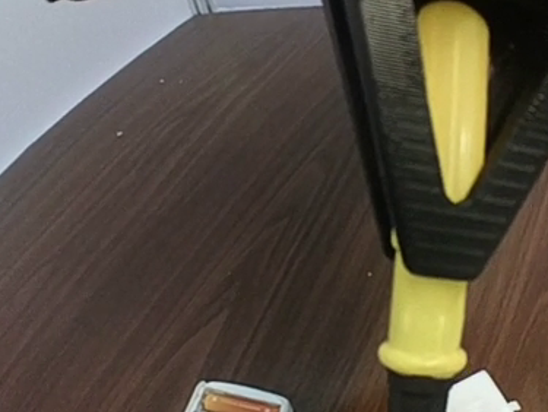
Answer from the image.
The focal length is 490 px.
Input: Range to the spot at (187, 351)?
Output: ~287 mm
Input: Depth reading at the spot at (126, 259)?
Output: ~369 mm
Input: Can you measure the spot at (222, 209) to the spot at (525, 214)?
Output: ~219 mm
Input: Can you tell me whether the spot at (110, 54) or the spot at (222, 209) is closer to the camera?
Output: the spot at (222, 209)
Input: How far off is the spot at (149, 358) from whoever took this picture?
Output: ~291 mm
